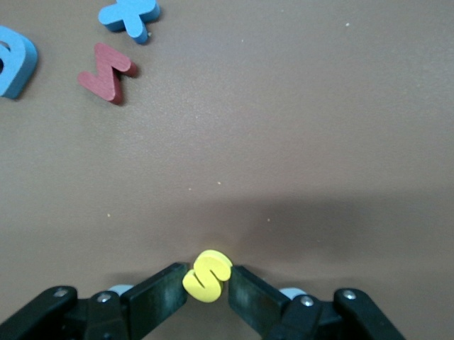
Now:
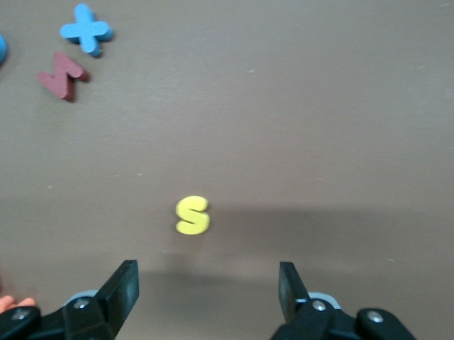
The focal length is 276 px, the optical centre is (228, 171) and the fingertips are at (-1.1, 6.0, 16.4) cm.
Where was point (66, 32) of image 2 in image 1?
[106, 17]
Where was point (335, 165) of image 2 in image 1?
out of view
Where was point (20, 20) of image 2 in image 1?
[50, 16]
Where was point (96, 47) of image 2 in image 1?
[143, 29]
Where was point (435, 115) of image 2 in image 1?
out of view
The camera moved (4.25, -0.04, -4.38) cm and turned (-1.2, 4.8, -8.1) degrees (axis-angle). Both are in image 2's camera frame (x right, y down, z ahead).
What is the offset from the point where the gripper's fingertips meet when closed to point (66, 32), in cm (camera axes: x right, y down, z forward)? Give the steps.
In image 1: (106, 17)
Lens distortion: small
Without the rotation = (106, 17) rotated by (1.2, -4.8, 8.1) degrees = (101, -15)
Parallax in y = -15 − 32 = -47 px
Pixels from centre = -15 − 171 = -186 px
Depth = (focal length × move down − pixels from centre × move ahead) ÷ parallax = (276 × (-0.04) − (-186) × (-4.38)) ÷ (-47) = (-11.04 − 814.68) ÷ (-47) = -825.72 ÷ (-47) = 17.6 cm
Right of the camera ≈ -10.5 cm
Down from the camera ≈ -9.0 cm
From the fingertips = (right, down, depth) − fingertips = (-10.5, -9.0, 17.6) − (-1.1, 6.0, 16.4) = (-9.4, -15.0, 1.2) cm
Between the fingers? no
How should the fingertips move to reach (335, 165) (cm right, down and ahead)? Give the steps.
In image 1: out of view, so can't triangulate
Estimated depth ≈ 18.5 cm
Right of the camera = (x − centre x) × depth ÷ focal length = (335 − 228) × 18.5 ÷ 276 = 7.2 cm
Down from the camera = (y − centre y) × depth ÷ focal length = (165 − 171) × 18.5 ÷ 276 = -0.4 cm
From the fingertips = (right, down, depth) − fingertips = (7.2, -0.4, 18.5) − (-1.1, 6.0, 16.4) = (8.3, -6.4, 2.1) cm
Between the fingers? no
